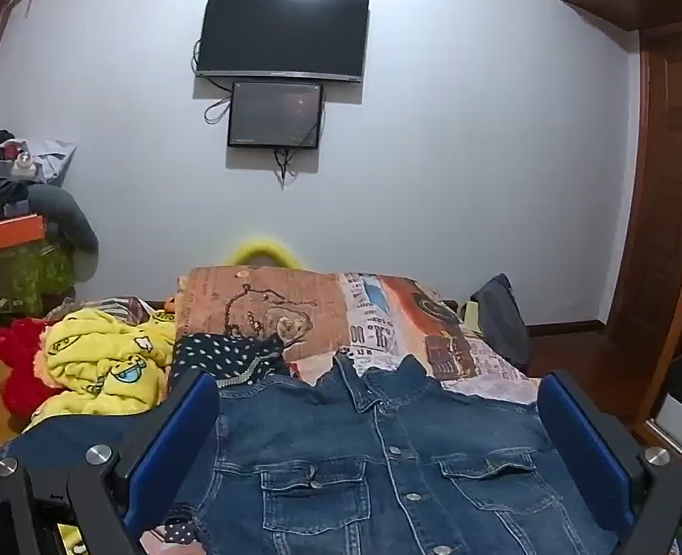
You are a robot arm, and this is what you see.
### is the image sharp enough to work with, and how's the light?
It's slightly soft but clear enough, with fairly even, somewhat dim indoor light.

### Can you estimate how far the spot at (278, 208) is from the blue denim jacket near (378, 506) in cm? Digits only.
149.0

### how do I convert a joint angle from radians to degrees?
Multiply the radians by 180 and divide by pi.

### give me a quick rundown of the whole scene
A blue denim jacket is spread out on a bed with a printed cover, with gripper jaws at both lower sides of the frame. A yellow cartoon-print cloth and a dark dotted cloth lie near it. Behind are a pale wall with two mounted screens and a brown wooden door on the right.

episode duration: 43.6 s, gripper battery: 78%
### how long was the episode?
43.6 s

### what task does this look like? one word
Folding

